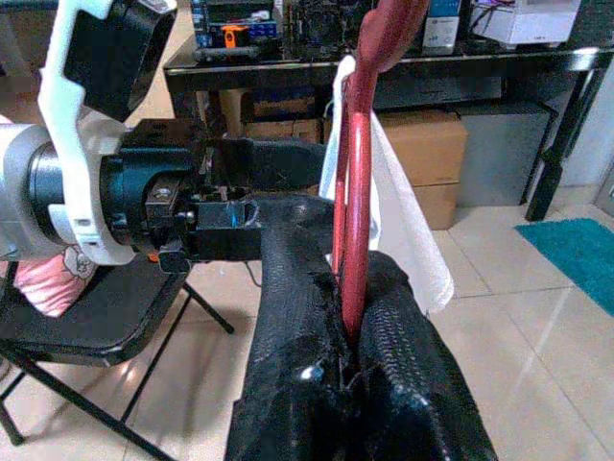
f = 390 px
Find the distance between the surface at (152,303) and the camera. about 83 cm
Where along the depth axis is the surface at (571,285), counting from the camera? about 118 cm
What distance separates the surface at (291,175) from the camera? about 20 cm
